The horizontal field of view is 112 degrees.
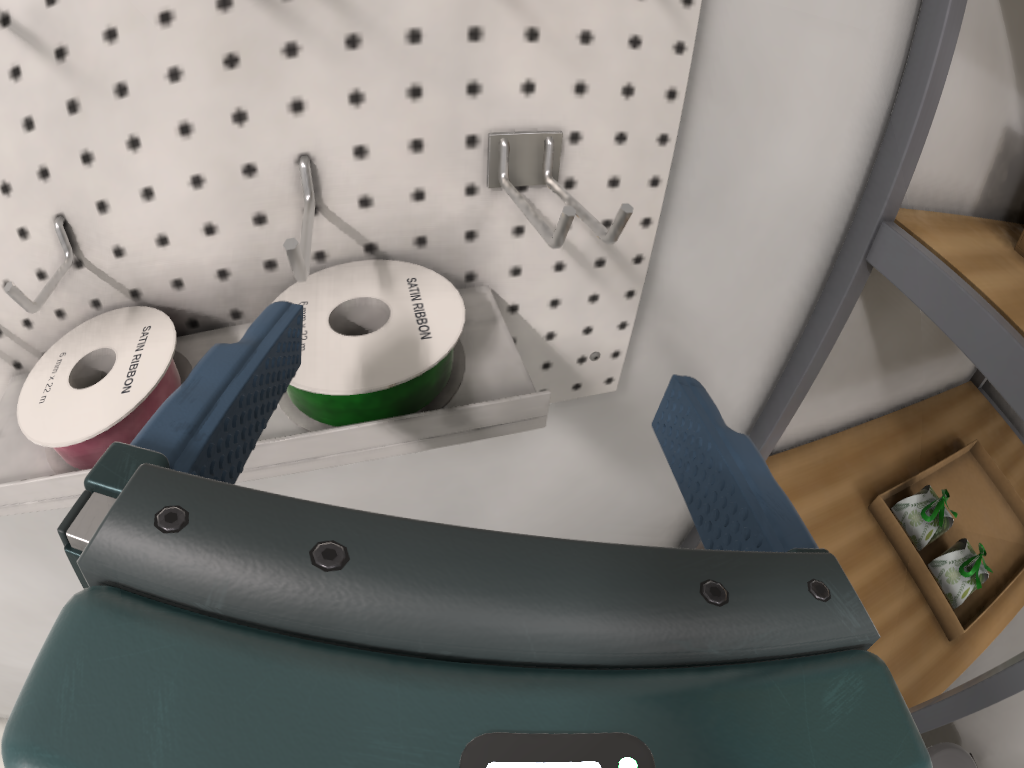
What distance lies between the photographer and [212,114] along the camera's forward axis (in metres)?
0.174

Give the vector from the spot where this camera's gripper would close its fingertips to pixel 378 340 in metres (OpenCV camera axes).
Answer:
(-0.046, -0.013, 0.050)

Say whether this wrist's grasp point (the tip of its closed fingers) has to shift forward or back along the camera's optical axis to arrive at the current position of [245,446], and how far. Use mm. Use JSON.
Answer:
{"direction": "back", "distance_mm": 47}

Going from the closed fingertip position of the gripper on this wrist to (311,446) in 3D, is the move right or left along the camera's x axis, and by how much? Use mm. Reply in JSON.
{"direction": "left", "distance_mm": 70}

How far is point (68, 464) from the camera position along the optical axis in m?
0.176

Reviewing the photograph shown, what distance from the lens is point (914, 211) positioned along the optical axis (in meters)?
0.355

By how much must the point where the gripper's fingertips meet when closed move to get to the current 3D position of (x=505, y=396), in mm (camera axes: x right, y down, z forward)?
(4, 10, 71)

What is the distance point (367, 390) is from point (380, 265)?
3.29 inches

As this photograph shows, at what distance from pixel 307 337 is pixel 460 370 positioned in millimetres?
69

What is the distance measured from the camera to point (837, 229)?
362 millimetres

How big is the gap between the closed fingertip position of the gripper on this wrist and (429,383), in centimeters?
6.2

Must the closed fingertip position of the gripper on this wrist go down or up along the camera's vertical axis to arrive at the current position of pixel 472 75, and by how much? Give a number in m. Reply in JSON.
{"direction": "up", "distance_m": 0.128}

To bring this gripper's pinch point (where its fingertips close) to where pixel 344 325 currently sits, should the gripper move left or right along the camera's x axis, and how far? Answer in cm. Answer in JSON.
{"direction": "left", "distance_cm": 6.9}

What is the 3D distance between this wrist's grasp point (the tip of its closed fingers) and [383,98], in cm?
13.3

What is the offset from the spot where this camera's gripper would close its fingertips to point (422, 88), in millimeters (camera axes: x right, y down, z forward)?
(-31, -121, 44)

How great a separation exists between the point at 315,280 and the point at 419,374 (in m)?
0.083

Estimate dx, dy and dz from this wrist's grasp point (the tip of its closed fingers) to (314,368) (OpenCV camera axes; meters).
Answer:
(-0.068, -0.001, 0.037)

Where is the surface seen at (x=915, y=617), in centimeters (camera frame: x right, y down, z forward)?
(46.4, 26.9, 43.3)

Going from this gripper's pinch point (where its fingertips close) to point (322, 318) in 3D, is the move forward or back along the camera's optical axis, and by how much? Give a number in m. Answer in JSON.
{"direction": "forward", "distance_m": 0.058}

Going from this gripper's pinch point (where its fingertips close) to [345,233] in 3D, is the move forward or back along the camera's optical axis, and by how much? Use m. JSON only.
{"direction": "forward", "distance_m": 0.082}
